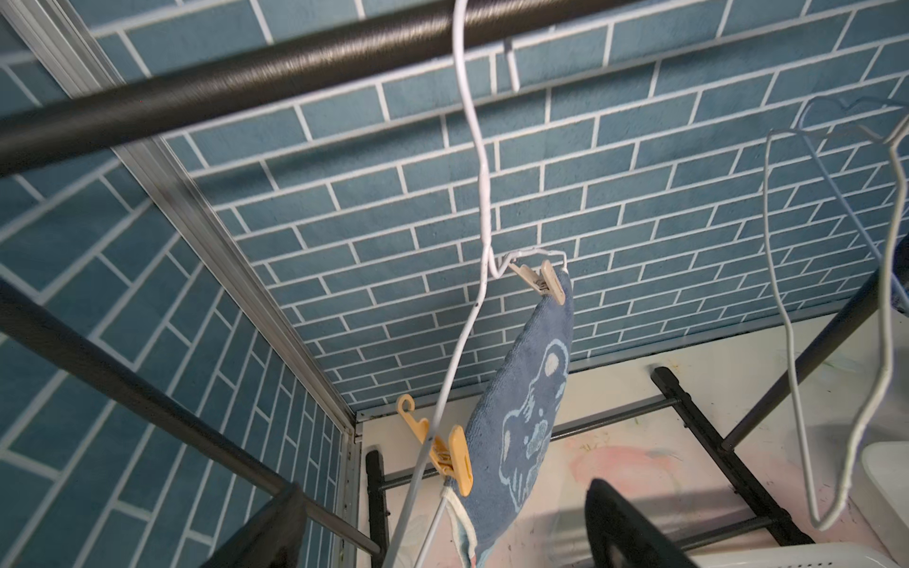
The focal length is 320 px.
<question>Is the blue towel at (509,427) less than 34 cm from the gripper's fingertips? True or false?</question>
<answer>true</answer>
<question>lateral offset of the tan clothespin at (450,456) from the gripper fingers?</question>
<answer>right 0.3 cm</answer>
